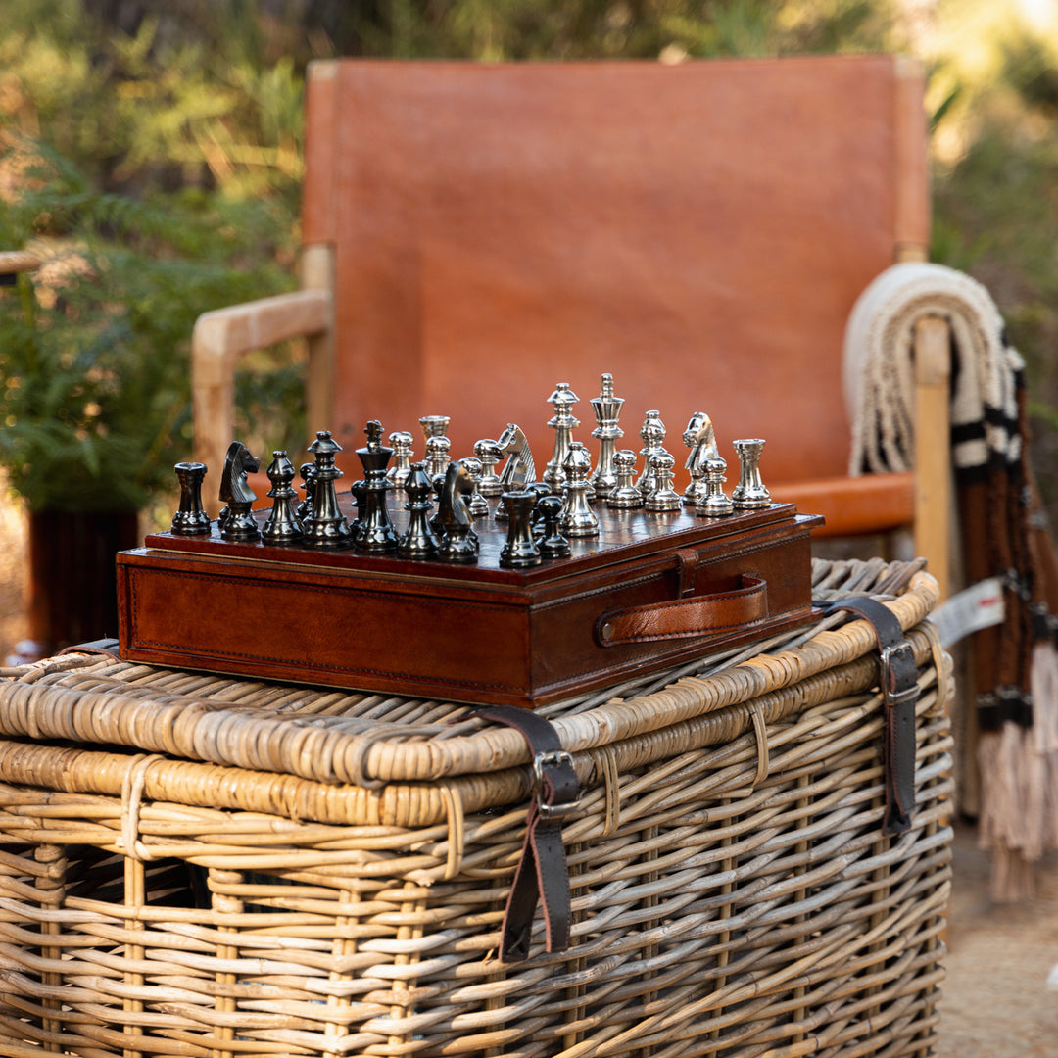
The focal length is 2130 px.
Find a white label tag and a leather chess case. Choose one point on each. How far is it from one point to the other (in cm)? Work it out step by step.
White label tag: pixel (969, 610), depth: about 193.6 cm
Leather chess case: pixel (472, 604), depth: about 120.7 cm
Gap in the image plane: about 43.3 cm
Depth gap = 193.6 - 120.7 = 72.9 cm
Distance = sqrt(gap in the image plane^2 + depth gap^2) = sqrt(43.3^2 + 72.9^2) = 84.8 cm
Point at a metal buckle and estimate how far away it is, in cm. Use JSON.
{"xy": [539, 779], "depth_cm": 115.3}
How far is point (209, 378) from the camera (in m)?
1.908
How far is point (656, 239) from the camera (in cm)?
232.7
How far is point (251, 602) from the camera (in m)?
1.271
